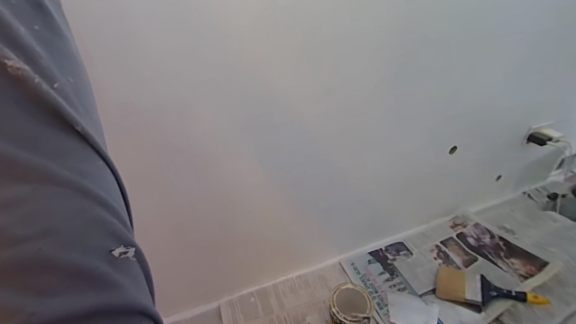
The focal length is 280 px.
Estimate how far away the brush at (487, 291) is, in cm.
76.2
